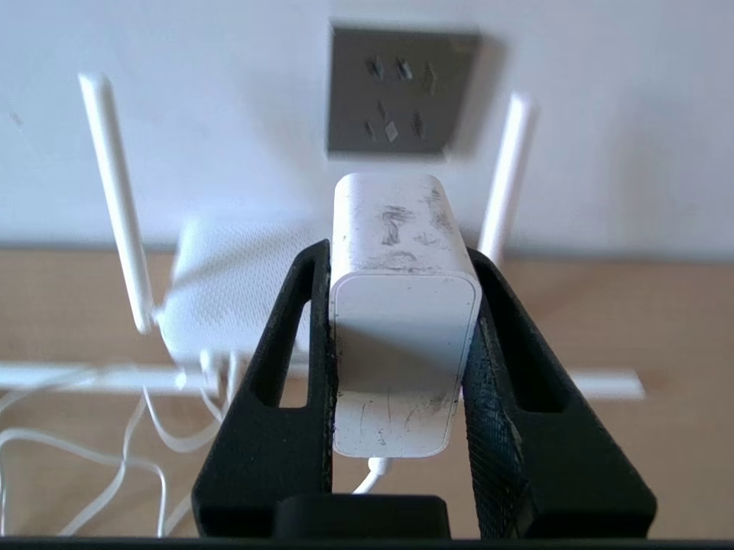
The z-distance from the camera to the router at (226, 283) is 13.5 in.
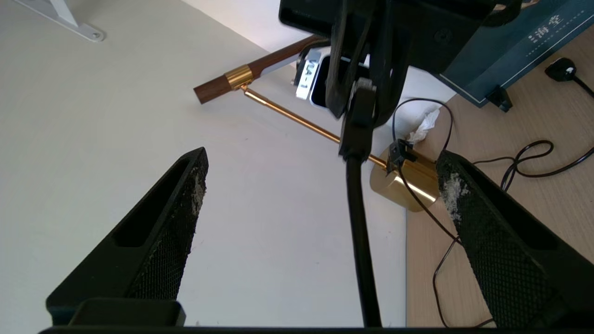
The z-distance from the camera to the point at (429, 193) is 23.3 in.
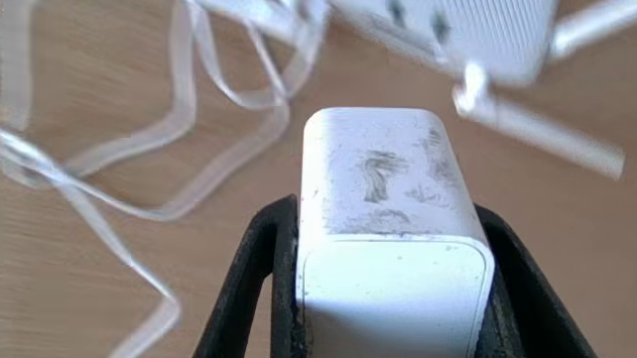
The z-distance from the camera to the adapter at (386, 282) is 3.7 in.
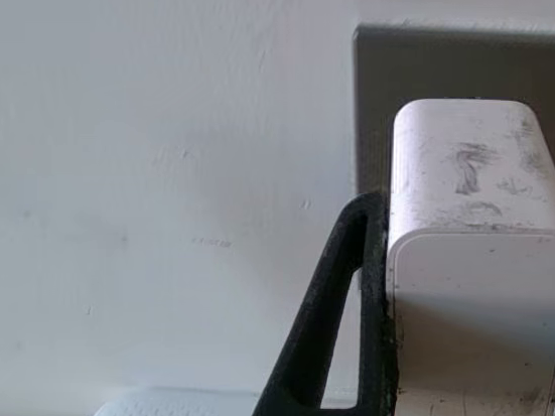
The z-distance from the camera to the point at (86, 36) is 8.0 in.
